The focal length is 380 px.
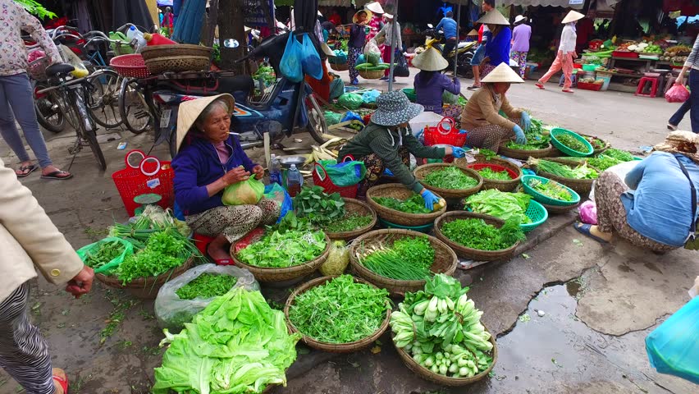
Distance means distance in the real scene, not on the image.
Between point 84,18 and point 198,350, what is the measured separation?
414 inches

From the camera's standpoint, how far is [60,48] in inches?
214

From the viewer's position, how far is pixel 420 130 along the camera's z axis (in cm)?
534

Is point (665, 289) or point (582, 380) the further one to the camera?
point (665, 289)

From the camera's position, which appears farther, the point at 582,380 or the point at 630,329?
the point at 630,329

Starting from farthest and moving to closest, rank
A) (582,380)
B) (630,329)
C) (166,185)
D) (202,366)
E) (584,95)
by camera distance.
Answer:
(584,95)
(166,185)
(630,329)
(582,380)
(202,366)

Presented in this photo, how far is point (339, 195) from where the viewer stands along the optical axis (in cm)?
338

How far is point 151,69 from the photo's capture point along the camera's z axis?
12.6 feet

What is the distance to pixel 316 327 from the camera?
2289mm

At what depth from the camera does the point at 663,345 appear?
4.99 ft

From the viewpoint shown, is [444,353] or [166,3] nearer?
[444,353]

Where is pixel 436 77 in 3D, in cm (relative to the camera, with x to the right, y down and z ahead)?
(135, -185, 588)

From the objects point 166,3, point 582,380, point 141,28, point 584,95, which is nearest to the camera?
point 582,380

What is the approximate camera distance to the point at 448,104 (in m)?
6.89

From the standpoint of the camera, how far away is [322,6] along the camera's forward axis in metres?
18.4

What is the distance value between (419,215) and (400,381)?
55.5 inches

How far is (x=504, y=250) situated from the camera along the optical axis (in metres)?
2.93

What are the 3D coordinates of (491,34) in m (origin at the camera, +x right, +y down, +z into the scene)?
(2.81, -3.23, 7.52)

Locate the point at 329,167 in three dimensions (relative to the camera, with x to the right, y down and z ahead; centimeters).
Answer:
(-19, -28, 361)

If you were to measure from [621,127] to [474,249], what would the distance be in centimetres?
624

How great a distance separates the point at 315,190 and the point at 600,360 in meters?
2.39

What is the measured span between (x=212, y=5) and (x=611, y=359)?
5933mm

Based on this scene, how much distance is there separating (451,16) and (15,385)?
619 inches
